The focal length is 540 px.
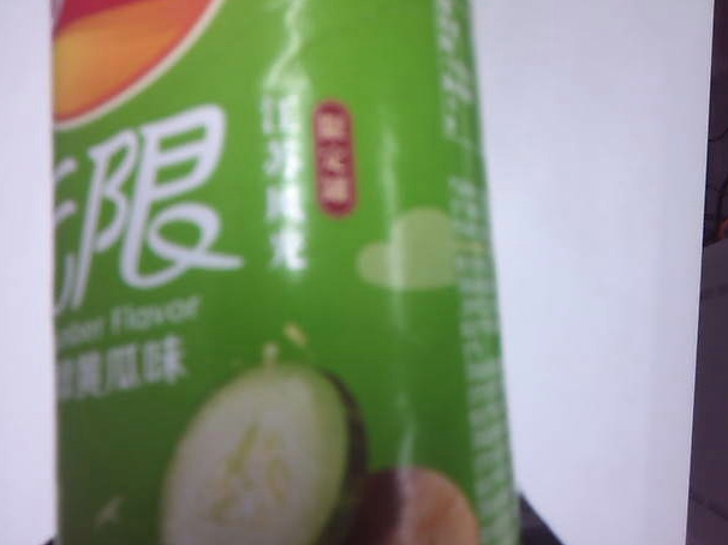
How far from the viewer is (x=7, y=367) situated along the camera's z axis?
0.28 metres

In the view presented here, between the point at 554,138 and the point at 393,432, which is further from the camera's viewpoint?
the point at 554,138

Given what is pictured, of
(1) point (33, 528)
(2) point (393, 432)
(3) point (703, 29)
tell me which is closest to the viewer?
(2) point (393, 432)

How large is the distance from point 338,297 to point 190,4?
4.3cm

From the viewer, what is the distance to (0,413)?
280 mm

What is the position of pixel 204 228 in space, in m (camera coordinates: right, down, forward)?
(-0.020, -0.005, 0.068)

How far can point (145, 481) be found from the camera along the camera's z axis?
2.57 inches

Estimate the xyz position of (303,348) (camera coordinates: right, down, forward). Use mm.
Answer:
(-7, 9, 66)

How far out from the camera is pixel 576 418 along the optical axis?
29.4cm

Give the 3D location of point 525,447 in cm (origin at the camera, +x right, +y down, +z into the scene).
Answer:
(8.6, 9.3, 29.1)

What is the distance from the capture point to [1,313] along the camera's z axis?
0.29 metres

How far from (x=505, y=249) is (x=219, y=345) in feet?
0.84

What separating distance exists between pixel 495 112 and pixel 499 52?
0.04 m

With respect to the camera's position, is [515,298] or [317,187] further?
[515,298]

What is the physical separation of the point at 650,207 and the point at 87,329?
1.032 feet

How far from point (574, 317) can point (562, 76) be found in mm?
141

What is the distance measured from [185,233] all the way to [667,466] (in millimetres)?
312

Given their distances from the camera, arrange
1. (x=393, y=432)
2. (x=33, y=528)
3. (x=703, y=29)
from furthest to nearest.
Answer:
(x=703, y=29), (x=33, y=528), (x=393, y=432)

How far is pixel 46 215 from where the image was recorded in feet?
0.97

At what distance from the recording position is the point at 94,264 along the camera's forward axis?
0.07m

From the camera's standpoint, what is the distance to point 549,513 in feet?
0.94

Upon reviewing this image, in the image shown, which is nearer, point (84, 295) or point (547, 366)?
point (84, 295)

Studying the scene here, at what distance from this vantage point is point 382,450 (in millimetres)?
66
